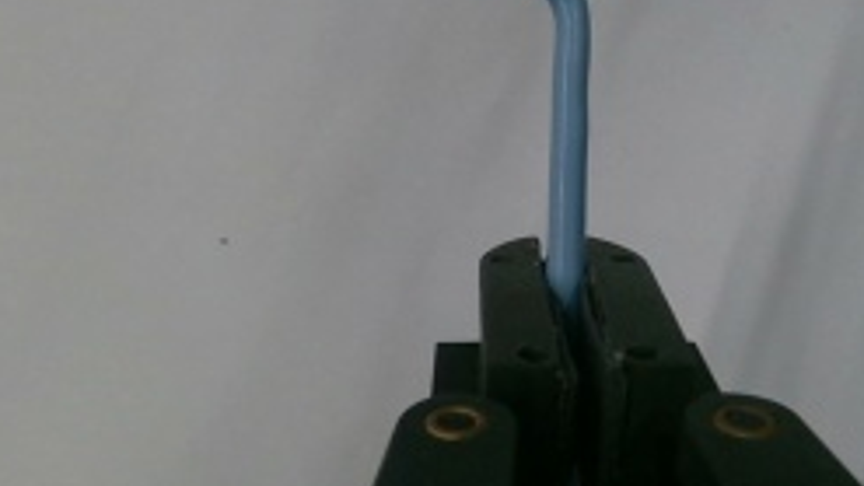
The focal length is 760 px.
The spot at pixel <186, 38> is 0 inches above the table.
